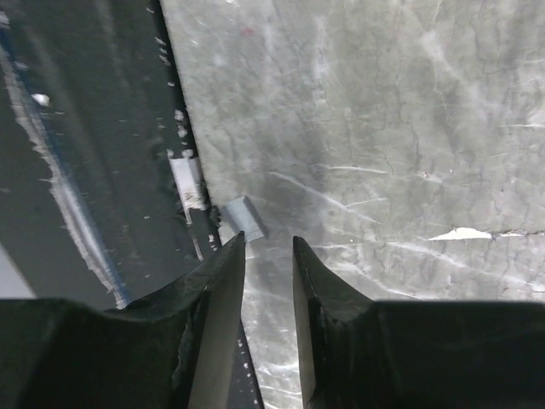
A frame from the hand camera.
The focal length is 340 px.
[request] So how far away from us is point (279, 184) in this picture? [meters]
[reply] 0.150 meters
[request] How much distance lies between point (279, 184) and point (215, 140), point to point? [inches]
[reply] 1.3 inches
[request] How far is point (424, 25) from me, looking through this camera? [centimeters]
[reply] 11.4 centimeters
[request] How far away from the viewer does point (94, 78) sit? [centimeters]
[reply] 13.1 centimeters
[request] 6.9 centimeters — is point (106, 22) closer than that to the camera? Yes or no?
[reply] No
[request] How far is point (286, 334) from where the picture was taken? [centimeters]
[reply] 19.9 centimeters
